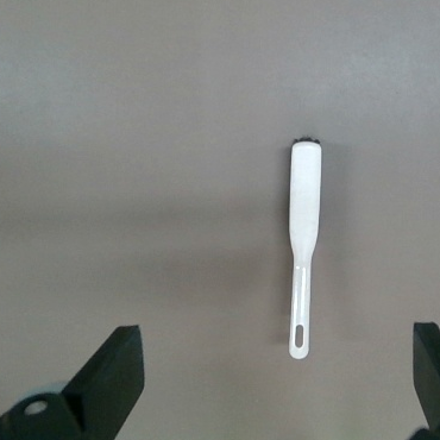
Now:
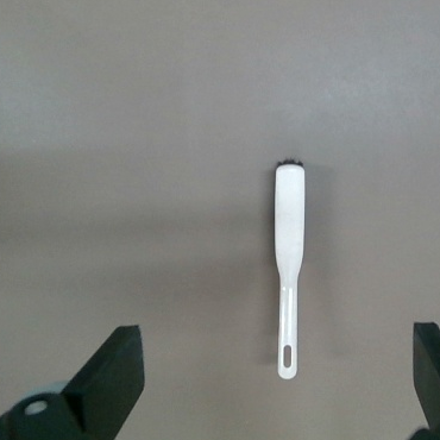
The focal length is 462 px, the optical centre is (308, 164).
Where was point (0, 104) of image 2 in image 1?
[16, 74]
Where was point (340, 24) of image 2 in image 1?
out of view
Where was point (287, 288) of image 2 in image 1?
[300, 267]
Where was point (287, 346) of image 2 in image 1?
[299, 326]
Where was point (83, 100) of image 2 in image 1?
[99, 72]
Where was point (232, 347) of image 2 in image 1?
[244, 326]
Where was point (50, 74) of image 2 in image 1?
[66, 45]
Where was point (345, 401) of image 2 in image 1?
[356, 383]
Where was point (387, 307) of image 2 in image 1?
[402, 290]
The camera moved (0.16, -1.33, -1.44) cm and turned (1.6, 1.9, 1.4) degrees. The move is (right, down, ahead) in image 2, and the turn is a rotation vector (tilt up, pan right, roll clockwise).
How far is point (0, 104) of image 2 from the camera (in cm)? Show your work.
Same point in image 1: (16, 74)
Lens distortion: small
Corrected for the turn = (16, 74) rotated by (-1.6, -1.9, -1.4) degrees = (-6, 93)
Shift in y = 93 - 104 = -11 px
Pixels from centre = 93 - 164 = -71 px
Depth = (focal length · move down - pixels from centre · move ahead) / shift = (462 · (-1.33) - (-71) · (-1.44)) / (-11) = (-614.46 - 102.24) / (-11) = -716.7 / (-11) = 65.2 cm
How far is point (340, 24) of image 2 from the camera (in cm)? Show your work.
Same point in image 1: out of view, so can't triangulate
Estimated depth ≈ 64.3 cm
